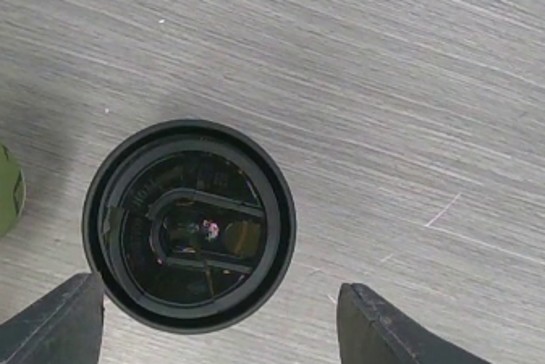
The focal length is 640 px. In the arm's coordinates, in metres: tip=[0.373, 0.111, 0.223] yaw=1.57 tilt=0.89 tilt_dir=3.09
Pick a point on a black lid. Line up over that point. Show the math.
Black lid: pixel (188, 215)
Going straight down, the gripper lands at: (205, 266)
Error right in the picture ≈ -0.007 m
Error up in the picture ≈ 0.020 m
Picture right, in the arm's axes = (cos(yaw), sin(yaw)) = (cos(1.57), sin(1.57)) = (0.001, 1.000)
Picture up, in the arm's axes = (-sin(yaw), cos(yaw)) = (-1.000, 0.001)
Move = error right × picture right + error up × picture up = -0.007 × (0.001, 1.000) + 0.020 × (-1.000, 0.001) = (-0.020, -0.007) m
Goal = tip + move = (0.373, 0.111) + (-0.020, -0.007) = (0.353, 0.104) m
Distance to move = √((-0.020)² + (-0.007)²) = 0.021 m
Lined up already (within 0.02 m)? 0.021 ≥ 0.02, so no
